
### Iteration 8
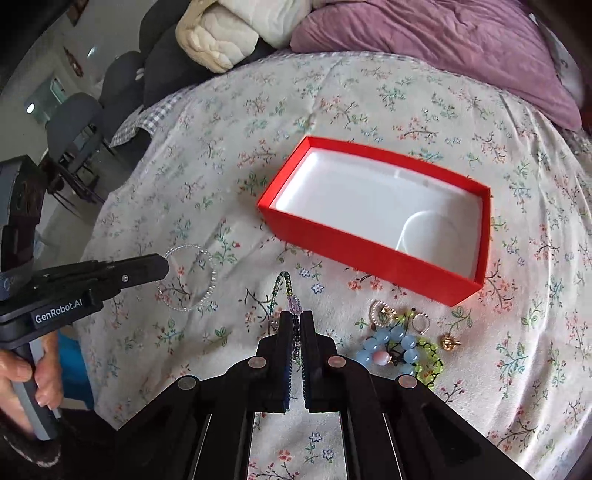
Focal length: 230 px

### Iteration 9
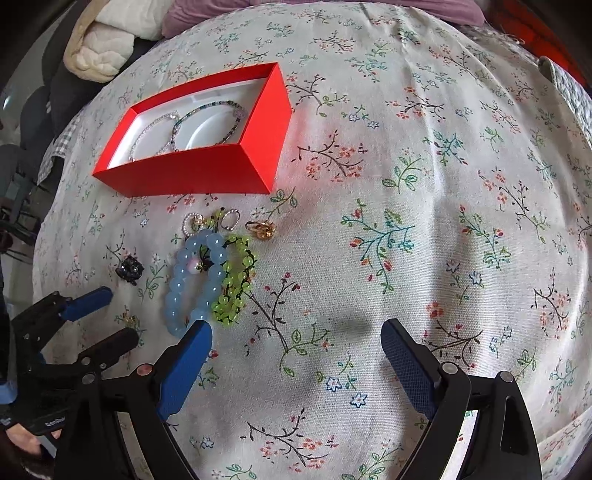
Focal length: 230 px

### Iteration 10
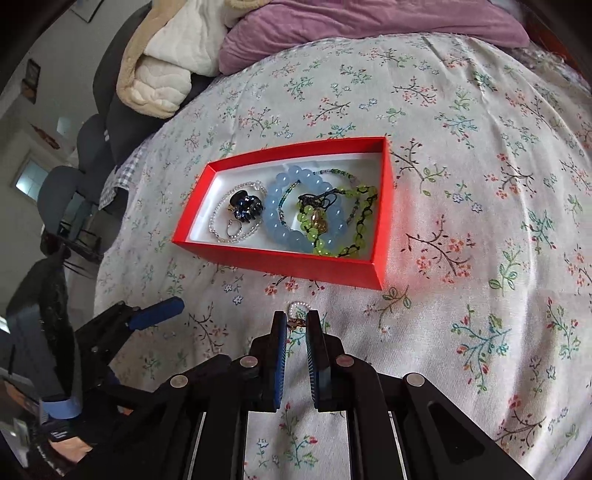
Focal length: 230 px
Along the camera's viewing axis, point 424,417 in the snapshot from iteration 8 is 4.7 cm out.
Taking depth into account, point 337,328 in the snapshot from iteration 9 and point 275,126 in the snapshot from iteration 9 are 14.3 cm apart.
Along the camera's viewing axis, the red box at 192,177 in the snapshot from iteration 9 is 14.6 cm out.
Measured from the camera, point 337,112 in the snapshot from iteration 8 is 26.9 cm away.
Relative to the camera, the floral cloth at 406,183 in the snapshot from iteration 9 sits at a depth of 13.6 cm.
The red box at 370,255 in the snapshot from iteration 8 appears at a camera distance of 15.6 cm.
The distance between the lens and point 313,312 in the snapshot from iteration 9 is 12.8 cm.
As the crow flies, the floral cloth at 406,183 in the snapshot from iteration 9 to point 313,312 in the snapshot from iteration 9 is 10.5 cm.
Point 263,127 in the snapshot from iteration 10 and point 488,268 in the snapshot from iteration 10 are 30.1 cm apart.
